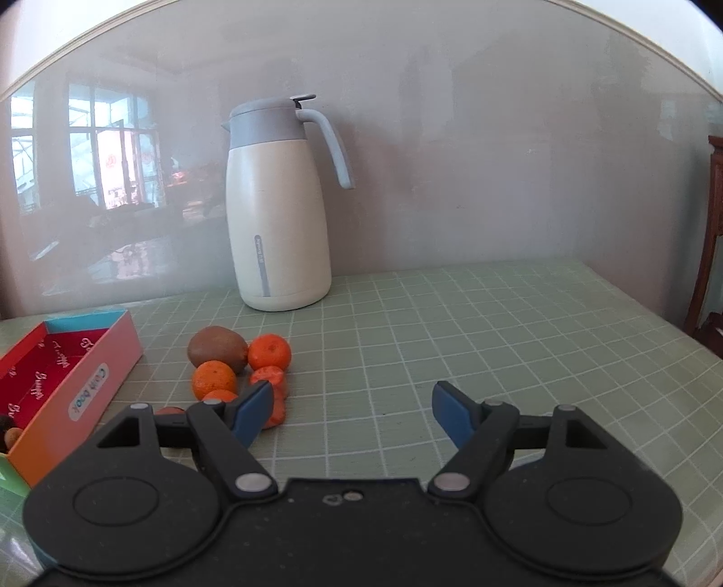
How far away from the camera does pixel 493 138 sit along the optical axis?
0.464 meters

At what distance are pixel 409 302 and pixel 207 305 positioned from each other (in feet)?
0.931

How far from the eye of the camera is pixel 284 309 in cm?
41.2

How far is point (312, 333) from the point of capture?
36.4 centimetres

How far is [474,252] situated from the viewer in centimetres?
54.0

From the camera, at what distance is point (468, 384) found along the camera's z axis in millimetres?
266

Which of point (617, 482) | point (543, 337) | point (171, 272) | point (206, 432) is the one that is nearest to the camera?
point (617, 482)

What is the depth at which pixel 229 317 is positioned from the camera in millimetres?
415

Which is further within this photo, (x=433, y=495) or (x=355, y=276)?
(x=355, y=276)

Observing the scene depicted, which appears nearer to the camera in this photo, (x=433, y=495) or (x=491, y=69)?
(x=433, y=495)

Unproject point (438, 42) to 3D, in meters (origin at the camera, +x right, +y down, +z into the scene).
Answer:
(0.132, -0.414, 0.395)

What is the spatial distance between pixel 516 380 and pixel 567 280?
0.928 feet

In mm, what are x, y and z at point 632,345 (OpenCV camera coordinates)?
(302, 42, 272)

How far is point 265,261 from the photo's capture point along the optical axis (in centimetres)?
38.5

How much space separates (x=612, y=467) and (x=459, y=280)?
430mm

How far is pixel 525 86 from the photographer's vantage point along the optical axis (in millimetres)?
425

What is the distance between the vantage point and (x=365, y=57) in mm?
405

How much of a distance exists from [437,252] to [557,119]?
34.2 cm

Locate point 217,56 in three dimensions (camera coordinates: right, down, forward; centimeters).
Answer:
(-21.2, -38.8, 38.3)

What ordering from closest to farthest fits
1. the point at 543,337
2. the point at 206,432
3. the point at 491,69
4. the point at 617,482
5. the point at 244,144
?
the point at 617,482
the point at 206,432
the point at 543,337
the point at 244,144
the point at 491,69

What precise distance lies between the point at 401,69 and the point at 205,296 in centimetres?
46.3

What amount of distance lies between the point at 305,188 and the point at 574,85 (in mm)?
537

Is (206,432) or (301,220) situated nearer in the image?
(206,432)
